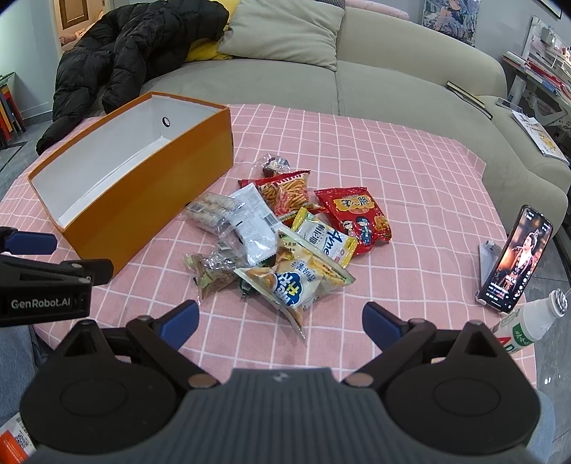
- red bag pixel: x=357, y=217
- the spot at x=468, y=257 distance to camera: 35.3 centimeters
